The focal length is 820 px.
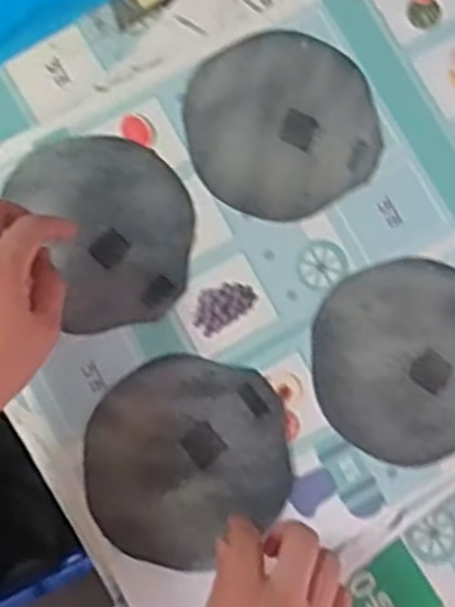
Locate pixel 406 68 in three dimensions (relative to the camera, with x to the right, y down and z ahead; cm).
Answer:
(14.6, -19.1, 65.3)

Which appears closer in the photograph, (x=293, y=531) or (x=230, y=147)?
(x=293, y=531)

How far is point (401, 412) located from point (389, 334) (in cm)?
5.9

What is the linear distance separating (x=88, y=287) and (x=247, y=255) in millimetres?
125

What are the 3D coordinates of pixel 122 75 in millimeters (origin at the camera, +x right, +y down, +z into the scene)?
(-85, -185, 653)

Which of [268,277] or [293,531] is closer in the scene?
[293,531]

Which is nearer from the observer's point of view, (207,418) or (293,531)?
(293,531)

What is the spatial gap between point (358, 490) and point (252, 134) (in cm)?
28.5

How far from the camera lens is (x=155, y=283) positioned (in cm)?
63.3

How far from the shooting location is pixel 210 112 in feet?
2.12

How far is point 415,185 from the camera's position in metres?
0.64

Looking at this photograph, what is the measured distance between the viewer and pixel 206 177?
0.64 metres

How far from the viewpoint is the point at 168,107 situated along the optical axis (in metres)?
0.65

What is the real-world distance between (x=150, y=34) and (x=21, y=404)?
0.31 m

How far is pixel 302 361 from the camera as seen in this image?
0.63 m

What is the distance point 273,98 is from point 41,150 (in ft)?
0.62

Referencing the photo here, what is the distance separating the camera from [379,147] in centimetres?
64.3

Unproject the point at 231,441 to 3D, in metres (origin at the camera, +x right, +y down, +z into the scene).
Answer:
(0.003, 0.102, 0.622)

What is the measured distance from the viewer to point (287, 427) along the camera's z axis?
62.8cm

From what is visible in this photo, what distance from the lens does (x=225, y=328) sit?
63.5 centimetres

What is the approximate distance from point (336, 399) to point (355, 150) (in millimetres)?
196
